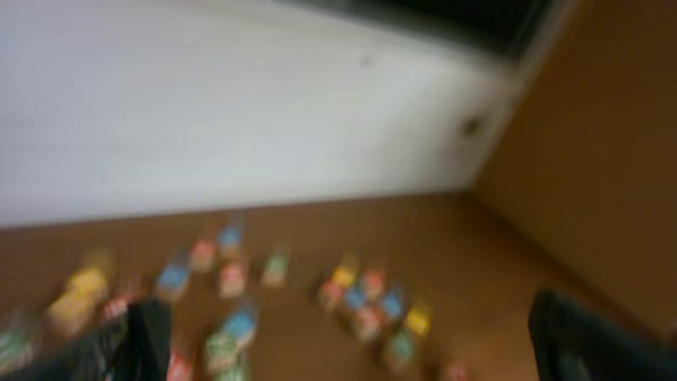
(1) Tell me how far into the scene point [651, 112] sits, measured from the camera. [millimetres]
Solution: 701
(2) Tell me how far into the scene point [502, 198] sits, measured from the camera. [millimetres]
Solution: 998
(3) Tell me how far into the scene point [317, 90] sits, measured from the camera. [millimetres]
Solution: 631
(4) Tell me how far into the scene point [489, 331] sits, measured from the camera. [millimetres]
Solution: 612
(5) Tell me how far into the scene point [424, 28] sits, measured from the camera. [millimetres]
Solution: 632
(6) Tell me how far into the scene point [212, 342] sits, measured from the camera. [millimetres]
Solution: 434
